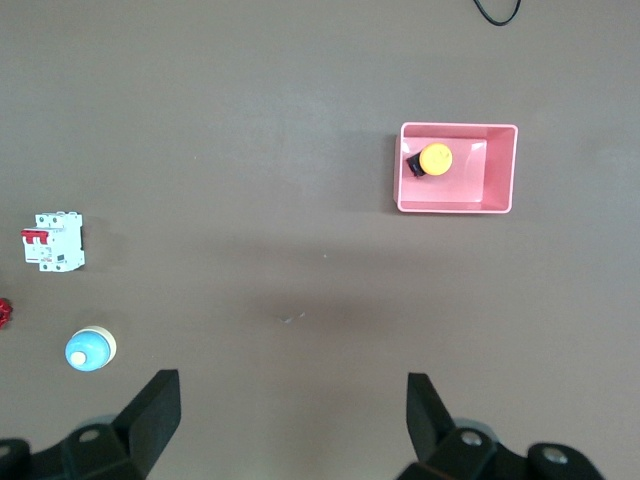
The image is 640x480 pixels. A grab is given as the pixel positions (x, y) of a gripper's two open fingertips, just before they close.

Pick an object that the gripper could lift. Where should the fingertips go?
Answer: [[50, 208], [57, 273]]

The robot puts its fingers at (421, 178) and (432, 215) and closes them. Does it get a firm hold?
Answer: No

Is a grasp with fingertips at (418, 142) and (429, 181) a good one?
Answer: Yes

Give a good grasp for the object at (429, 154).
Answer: [[425, 137], [432, 182]]

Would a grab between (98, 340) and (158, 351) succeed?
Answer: No

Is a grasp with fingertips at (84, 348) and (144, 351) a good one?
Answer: No

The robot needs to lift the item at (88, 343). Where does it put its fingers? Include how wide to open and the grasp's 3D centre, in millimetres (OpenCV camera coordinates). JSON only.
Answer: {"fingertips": [[76, 324], [112, 366]], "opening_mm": 81, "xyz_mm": [-337, 154, 568]}

